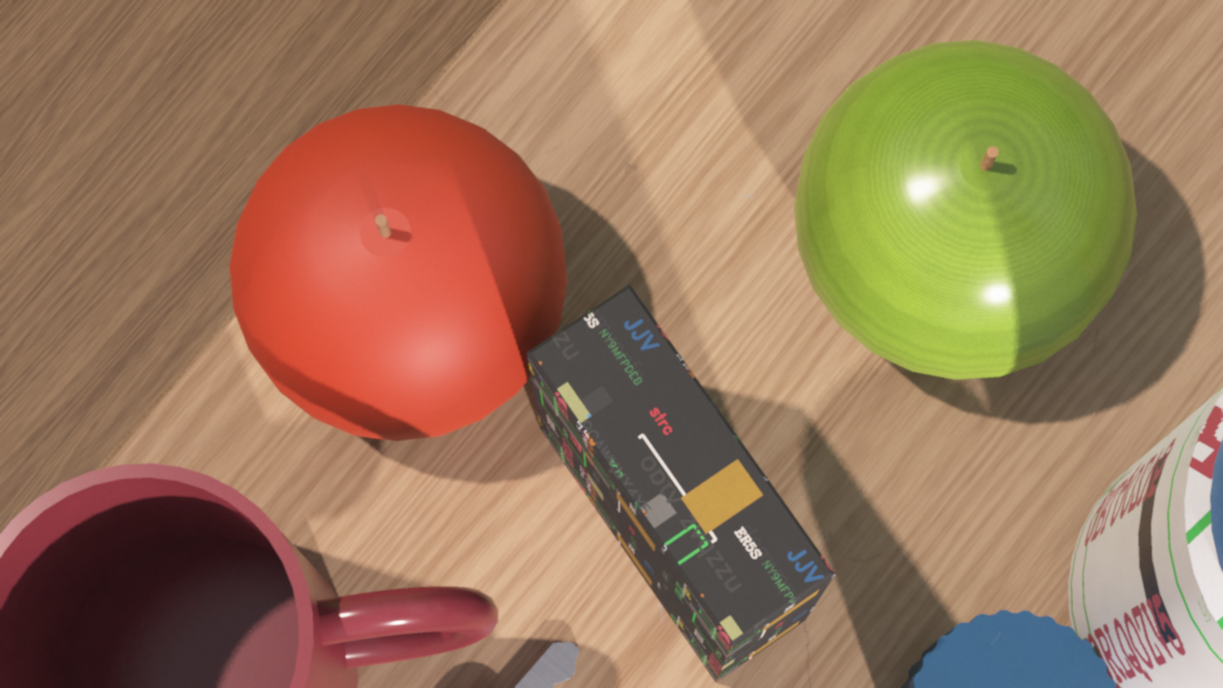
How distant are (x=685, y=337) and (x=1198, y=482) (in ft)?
0.572

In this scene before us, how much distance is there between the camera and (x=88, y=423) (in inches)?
48.67

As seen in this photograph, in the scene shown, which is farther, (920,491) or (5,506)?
(5,506)

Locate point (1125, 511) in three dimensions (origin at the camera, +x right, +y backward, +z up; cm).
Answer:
(11.1, -53.8, -3.6)

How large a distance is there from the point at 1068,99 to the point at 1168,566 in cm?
12.3

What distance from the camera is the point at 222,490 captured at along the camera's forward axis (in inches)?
20.48

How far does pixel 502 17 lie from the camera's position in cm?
63.7

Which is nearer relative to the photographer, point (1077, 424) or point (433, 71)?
point (1077, 424)

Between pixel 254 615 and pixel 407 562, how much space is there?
0.039 m

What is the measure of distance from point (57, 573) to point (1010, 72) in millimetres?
243

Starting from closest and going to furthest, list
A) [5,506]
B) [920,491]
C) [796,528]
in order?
[796,528], [920,491], [5,506]

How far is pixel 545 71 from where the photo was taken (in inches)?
24.95

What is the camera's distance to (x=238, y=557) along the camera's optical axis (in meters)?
0.603

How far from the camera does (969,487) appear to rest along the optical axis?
61.0cm

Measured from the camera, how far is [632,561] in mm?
605

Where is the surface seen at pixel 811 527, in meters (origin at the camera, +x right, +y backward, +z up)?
(0.049, -0.608, -0.045)

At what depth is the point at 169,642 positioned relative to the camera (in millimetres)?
598

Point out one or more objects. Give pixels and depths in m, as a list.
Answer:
- mug (195, 595): 0.601 m
